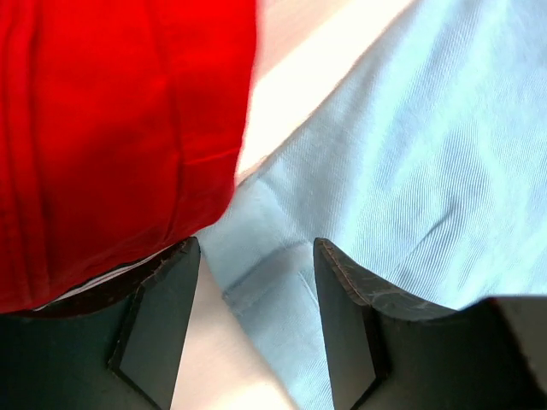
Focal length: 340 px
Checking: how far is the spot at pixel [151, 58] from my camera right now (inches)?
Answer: 2.5 inches.
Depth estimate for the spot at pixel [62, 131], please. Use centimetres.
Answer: 6.1 centimetres.
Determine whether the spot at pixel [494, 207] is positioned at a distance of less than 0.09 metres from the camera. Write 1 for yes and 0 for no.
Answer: 0
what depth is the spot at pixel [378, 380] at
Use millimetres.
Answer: 65 millimetres.
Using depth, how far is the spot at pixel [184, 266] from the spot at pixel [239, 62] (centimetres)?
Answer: 8.0 centimetres.
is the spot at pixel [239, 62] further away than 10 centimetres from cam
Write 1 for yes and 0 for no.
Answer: 0
